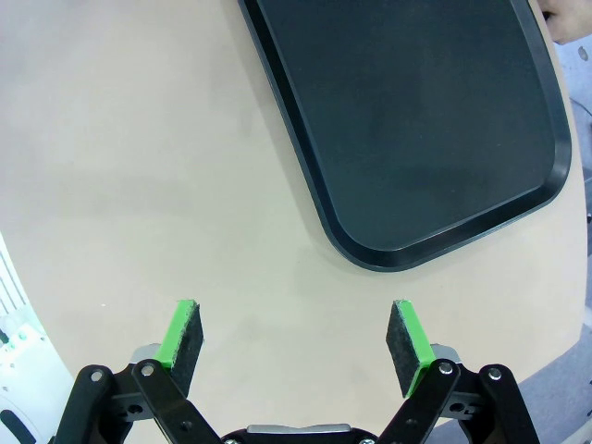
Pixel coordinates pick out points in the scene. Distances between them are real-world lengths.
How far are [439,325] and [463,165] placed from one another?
14.9 centimetres

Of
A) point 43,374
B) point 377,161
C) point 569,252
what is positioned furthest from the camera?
point 43,374

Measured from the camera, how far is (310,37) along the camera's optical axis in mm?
223

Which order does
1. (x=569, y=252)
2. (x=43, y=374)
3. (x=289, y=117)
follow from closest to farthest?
(x=289, y=117) → (x=569, y=252) → (x=43, y=374)

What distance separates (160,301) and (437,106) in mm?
282

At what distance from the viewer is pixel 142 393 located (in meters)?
0.079

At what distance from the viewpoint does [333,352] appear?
288 mm

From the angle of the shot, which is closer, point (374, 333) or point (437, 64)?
point (437, 64)

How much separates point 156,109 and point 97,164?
0.223ft

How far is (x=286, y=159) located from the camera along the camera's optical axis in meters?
0.247

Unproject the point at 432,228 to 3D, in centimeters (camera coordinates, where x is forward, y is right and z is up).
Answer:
(26.3, 11.2, 0.2)

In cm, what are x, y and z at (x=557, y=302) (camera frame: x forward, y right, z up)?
(29.8, 30.2, -8.3)

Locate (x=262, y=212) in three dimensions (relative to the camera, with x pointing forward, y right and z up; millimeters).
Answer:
(255, -27, 14)

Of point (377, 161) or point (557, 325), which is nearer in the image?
point (377, 161)

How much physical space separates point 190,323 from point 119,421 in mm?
47

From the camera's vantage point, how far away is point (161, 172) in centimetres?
24.3

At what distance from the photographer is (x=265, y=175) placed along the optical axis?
249 mm

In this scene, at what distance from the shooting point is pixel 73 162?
23.5cm

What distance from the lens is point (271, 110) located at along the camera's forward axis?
23.8 centimetres

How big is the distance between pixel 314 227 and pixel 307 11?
0.559ft

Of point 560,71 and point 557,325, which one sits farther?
point 557,325

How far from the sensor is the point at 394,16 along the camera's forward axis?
8.72 inches

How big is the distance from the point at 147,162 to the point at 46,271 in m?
0.154
